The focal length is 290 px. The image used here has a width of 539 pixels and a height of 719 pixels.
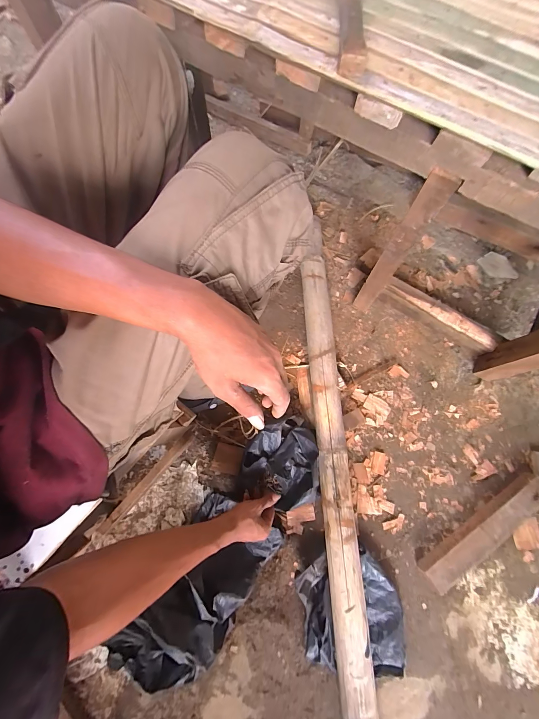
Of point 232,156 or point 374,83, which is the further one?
point 374,83

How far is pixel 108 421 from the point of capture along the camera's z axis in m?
0.29

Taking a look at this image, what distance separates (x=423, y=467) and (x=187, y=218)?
67.0cm

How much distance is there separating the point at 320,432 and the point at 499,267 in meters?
0.67

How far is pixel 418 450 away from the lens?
0.65 metres

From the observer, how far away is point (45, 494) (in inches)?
10.38

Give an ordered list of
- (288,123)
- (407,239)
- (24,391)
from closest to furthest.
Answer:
(24,391)
(407,239)
(288,123)

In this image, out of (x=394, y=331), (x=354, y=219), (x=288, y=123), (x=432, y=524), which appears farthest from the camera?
(x=288, y=123)

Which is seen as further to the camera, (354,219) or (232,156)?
(354,219)

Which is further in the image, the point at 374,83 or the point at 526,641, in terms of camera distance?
the point at 526,641

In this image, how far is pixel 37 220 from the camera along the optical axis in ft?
0.78

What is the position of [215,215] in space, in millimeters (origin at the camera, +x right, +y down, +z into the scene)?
(-52, -139, 276)

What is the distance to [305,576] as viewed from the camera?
1.765ft

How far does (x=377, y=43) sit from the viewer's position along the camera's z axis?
338mm

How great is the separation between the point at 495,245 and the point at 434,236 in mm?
165

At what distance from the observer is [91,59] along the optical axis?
284 millimetres

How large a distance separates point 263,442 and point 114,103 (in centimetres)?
56.2

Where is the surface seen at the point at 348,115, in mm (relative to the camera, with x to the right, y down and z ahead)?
(97, -299, 352)

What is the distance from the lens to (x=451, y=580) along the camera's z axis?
1.789 ft

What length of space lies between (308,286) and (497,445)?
0.56m

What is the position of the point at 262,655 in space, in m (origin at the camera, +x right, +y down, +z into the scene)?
(-0.014, 0.562, 0.544)

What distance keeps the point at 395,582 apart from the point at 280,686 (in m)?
0.28

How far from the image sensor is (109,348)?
27.2 centimetres
